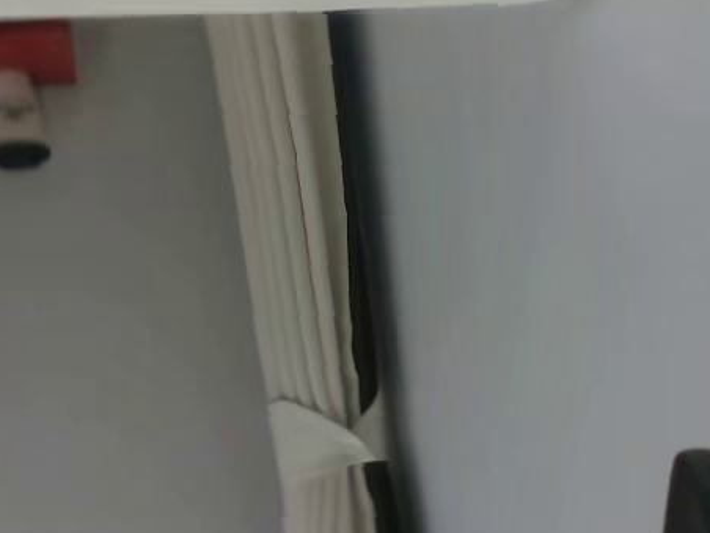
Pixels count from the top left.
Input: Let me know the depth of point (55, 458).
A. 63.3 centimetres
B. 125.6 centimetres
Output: B
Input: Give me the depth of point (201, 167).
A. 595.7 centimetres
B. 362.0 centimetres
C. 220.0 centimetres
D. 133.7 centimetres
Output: D
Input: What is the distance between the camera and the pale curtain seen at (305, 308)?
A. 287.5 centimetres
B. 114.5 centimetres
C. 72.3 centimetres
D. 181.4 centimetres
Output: B
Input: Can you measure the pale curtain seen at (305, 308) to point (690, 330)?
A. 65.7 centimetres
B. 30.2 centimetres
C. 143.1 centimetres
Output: A
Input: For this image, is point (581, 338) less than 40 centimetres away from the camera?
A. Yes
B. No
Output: B
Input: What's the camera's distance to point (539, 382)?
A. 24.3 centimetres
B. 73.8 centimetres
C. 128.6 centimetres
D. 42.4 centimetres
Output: B
